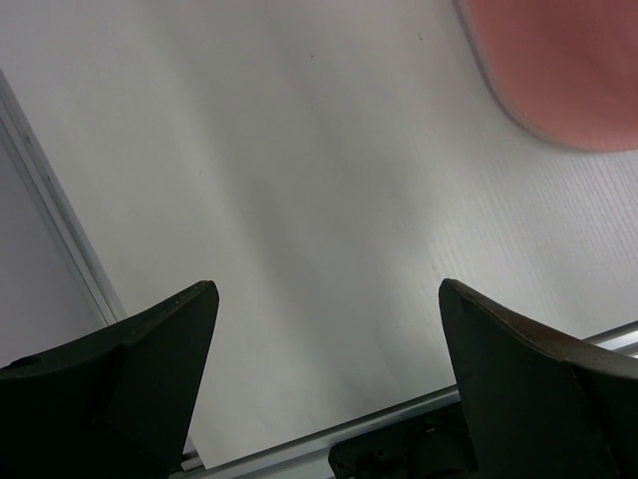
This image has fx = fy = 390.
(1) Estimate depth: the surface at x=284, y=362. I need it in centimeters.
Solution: 35.7 centimetres
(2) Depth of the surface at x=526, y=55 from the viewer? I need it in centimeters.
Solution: 26.9 centimetres
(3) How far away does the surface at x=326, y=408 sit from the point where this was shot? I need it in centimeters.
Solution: 35.6 centimetres
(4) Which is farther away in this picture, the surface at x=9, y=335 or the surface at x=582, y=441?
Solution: the surface at x=9, y=335
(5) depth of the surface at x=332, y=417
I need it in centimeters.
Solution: 35.7 centimetres
